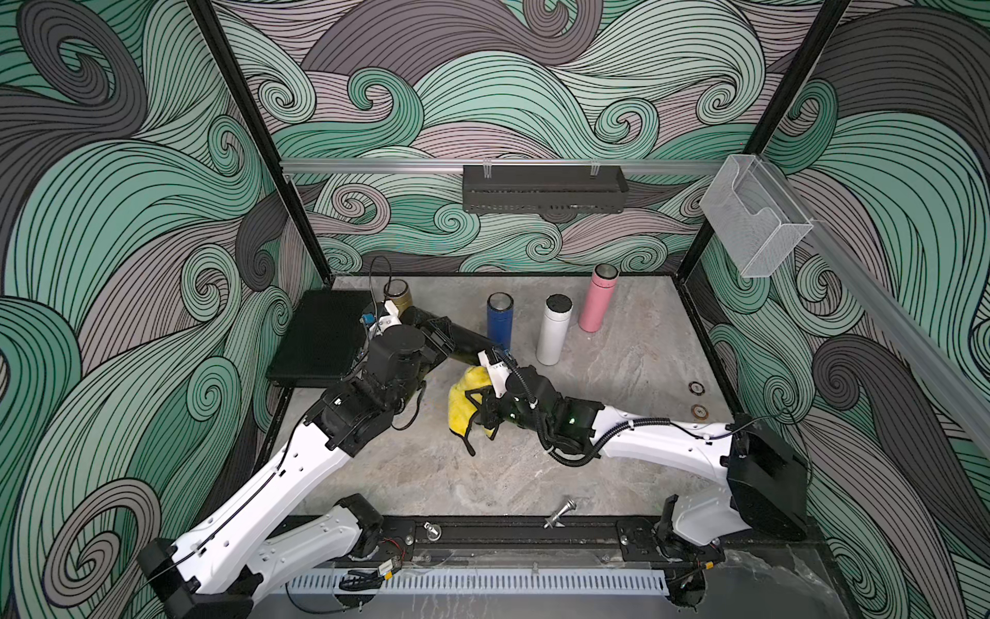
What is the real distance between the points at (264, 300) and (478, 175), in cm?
63.0
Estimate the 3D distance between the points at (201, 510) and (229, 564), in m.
0.471
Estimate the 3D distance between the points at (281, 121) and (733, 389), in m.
1.353
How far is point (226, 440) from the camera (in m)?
0.810
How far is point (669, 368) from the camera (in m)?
1.011
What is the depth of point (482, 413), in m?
0.671
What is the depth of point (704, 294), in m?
1.168
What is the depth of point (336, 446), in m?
0.441
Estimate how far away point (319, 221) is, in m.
1.122
